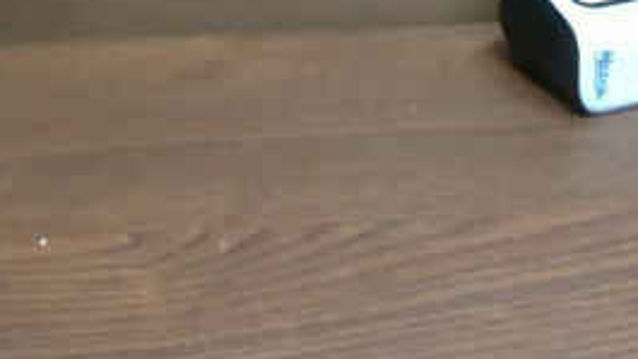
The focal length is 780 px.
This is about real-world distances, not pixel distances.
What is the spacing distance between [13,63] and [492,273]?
0.40 meters

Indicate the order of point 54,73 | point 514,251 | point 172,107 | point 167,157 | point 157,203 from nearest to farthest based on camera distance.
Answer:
point 514,251 → point 157,203 → point 167,157 → point 172,107 → point 54,73

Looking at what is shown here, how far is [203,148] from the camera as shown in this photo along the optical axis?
1.555ft

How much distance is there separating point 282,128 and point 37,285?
17.8 cm

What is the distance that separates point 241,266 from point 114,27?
32.2 centimetres

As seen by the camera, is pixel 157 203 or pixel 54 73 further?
pixel 54 73

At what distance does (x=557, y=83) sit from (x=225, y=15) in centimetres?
26.9

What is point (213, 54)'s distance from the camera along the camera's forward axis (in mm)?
584

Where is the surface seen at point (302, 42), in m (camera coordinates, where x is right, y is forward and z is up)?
(-0.013, 0.598, 0.106)

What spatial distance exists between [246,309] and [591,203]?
0.621ft

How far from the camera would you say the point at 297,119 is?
0.50 meters

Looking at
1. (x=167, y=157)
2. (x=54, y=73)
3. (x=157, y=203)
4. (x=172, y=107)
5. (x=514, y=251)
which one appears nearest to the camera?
(x=514, y=251)

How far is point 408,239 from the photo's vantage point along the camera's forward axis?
1.285 ft

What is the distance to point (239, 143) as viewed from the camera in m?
0.48

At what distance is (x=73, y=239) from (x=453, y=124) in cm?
23.2

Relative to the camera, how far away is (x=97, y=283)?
0.38 meters

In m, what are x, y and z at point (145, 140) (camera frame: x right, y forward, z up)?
(-0.106, 0.483, 0.024)

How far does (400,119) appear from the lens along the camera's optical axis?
0.49 m

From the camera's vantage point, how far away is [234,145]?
1.559 feet

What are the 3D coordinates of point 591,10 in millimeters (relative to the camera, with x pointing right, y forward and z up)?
(166, 465, 103)

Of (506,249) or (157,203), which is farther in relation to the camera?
(157,203)

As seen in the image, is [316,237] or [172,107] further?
[172,107]

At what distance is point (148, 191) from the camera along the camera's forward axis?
1.433 ft
